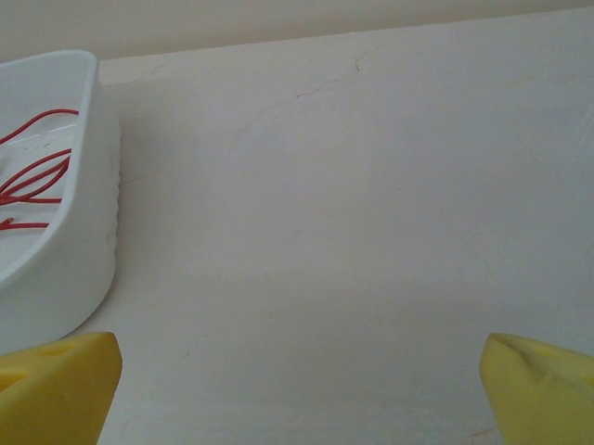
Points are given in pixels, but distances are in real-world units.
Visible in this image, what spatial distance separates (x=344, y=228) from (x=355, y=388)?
3.57 inches

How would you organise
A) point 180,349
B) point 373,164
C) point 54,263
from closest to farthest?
point 54,263
point 180,349
point 373,164

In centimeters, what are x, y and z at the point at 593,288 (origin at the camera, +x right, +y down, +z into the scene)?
(14.2, 3.2, 17.2)

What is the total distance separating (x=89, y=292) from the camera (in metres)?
0.186

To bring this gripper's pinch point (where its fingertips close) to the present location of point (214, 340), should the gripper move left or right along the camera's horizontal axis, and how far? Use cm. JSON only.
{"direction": "left", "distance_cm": 4.1}

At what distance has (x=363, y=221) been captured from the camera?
0.219 meters

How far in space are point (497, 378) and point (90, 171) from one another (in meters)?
0.207

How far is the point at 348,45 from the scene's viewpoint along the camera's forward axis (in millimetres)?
369

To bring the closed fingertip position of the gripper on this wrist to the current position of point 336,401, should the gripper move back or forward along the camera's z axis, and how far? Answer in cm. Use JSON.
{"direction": "forward", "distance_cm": 6.2}

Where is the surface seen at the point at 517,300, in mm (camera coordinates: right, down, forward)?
(107, 38, 174)

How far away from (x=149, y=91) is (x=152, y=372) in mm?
288

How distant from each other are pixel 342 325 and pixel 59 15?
0.468 metres

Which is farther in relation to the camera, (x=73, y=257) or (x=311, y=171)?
(x=311, y=171)

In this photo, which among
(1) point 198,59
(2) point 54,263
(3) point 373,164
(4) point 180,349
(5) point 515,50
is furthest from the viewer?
(1) point 198,59

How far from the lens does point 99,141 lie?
234 millimetres

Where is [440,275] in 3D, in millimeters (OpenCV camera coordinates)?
(75, 28, 188)

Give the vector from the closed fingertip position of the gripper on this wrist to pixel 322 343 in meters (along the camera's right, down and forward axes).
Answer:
(0.012, 0.024, 0.080)

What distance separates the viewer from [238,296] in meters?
0.197

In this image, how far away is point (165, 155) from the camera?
0.290 m

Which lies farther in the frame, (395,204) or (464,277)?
(395,204)

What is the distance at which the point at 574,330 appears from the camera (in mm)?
161

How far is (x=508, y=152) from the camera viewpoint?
0.785ft

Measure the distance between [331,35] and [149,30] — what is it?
20.9 centimetres

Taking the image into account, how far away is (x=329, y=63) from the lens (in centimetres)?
35.0

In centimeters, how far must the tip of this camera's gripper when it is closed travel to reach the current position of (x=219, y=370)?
9.4

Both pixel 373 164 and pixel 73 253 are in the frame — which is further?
pixel 373 164

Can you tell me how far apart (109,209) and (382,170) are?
6.93 inches
